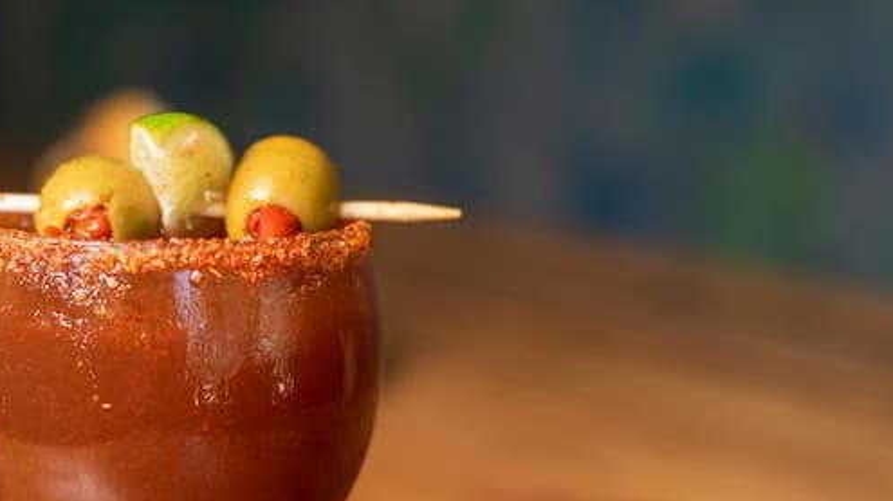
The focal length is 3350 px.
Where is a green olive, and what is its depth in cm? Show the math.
Position in the image: (98, 200)
Edges: (38, 197), (159, 206)
Span in pixels = sqrt((159 - 38)**2 + (206 - 197)**2) = 121 px
Physical span ~ 2.6 cm
Depth = focal length * physical span / span in pixels = 3350 * 2.6 / 121 = 72.0 cm
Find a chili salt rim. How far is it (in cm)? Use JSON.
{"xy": [154, 251], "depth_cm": 70.6}
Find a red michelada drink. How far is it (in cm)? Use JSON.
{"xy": [165, 460], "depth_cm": 71.8}
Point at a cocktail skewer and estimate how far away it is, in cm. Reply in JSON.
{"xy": [213, 211], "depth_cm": 74.2}
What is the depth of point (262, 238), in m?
0.71
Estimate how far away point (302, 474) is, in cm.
73.2
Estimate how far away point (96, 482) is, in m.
0.72
